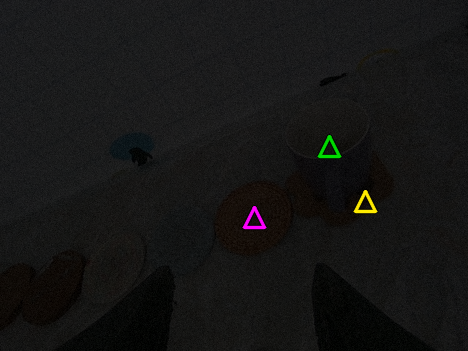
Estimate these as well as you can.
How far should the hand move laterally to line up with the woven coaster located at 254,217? Right: 1.7 cm.
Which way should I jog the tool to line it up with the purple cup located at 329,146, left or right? Right.
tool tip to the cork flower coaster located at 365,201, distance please About 27.1 cm.
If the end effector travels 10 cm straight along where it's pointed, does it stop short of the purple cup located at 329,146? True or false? True.
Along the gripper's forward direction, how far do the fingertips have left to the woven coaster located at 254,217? About 24.0 cm.
